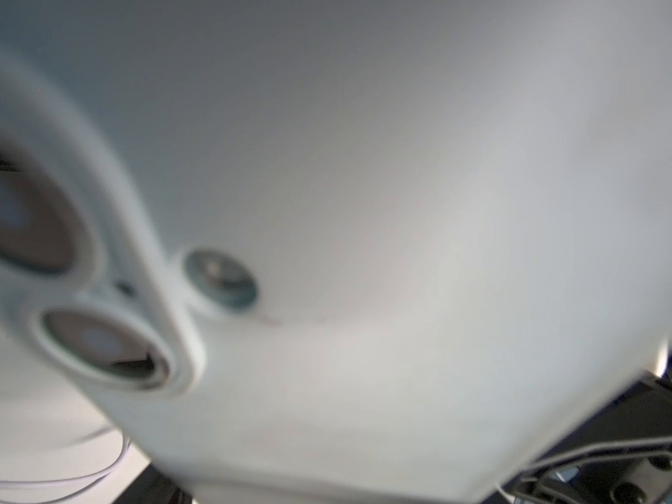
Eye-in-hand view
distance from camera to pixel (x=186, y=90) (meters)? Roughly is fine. 0.04 m
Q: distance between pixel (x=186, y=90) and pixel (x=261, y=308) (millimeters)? 33 mm
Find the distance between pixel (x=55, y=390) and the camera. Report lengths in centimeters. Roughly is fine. 23 cm
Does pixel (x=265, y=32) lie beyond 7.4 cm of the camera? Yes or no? No
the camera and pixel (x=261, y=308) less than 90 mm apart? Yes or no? Yes
